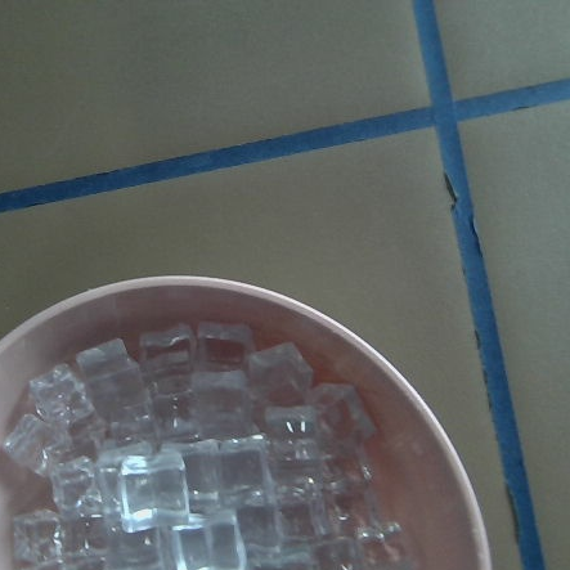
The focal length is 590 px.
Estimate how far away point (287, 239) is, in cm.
29.8
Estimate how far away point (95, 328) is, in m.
0.235
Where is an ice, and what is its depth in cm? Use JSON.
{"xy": [152, 479], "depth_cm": 24.1}
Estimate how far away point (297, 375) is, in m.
0.247
